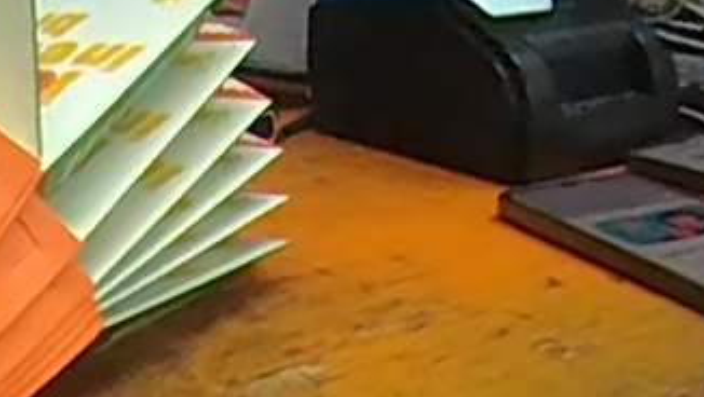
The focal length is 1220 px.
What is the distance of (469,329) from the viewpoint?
42.5cm

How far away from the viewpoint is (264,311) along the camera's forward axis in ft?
1.472

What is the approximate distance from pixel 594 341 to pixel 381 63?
258 mm

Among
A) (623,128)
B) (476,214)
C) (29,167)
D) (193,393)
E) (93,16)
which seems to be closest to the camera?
(29,167)

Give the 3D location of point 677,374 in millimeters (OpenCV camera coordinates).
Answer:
(104, 56, 384)

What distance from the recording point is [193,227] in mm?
436

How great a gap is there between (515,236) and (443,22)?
136 mm

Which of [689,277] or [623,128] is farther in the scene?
[623,128]

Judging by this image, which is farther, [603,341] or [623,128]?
[623,128]

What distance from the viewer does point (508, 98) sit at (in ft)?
1.986

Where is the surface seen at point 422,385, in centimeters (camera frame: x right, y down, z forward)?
(2.2, 5.9, 38.1)

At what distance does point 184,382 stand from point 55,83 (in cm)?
10.3

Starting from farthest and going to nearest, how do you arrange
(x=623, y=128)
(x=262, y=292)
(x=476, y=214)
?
(x=623, y=128) → (x=476, y=214) → (x=262, y=292)

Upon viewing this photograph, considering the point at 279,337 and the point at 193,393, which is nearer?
the point at 193,393

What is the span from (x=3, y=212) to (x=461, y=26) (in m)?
0.324

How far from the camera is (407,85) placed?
2.039ft

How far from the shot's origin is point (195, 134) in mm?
429

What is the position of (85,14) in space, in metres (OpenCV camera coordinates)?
(-0.091, -0.063, 0.425)

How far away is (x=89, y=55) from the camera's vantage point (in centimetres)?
39.4

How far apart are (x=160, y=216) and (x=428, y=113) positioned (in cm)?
24.5

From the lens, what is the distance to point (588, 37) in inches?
25.26

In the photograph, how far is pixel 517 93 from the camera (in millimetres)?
603

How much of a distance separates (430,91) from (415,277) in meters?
0.160
